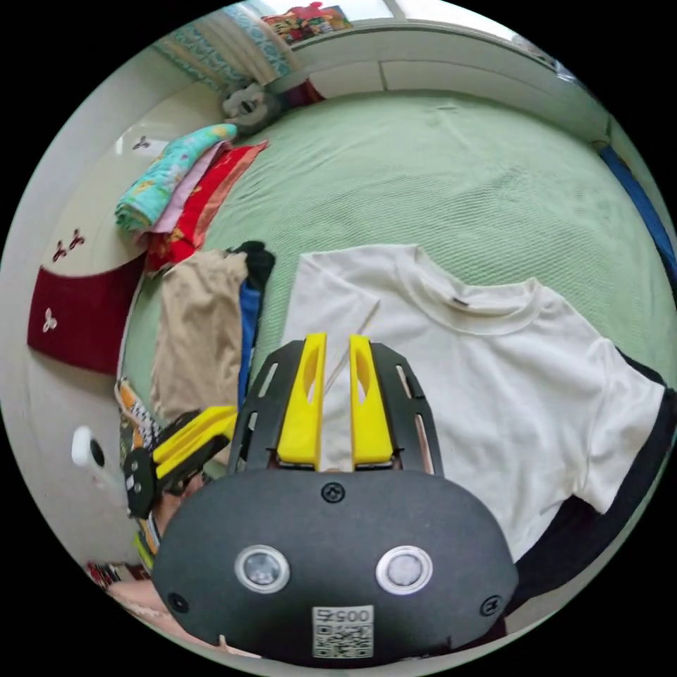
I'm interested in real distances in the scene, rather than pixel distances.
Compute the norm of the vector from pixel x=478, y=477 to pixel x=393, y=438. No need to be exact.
23 centimeters

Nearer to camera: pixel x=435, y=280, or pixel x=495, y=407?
Pixel x=495, y=407

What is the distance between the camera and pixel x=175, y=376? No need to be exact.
27 centimeters

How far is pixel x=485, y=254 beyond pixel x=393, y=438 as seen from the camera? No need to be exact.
15 centimeters

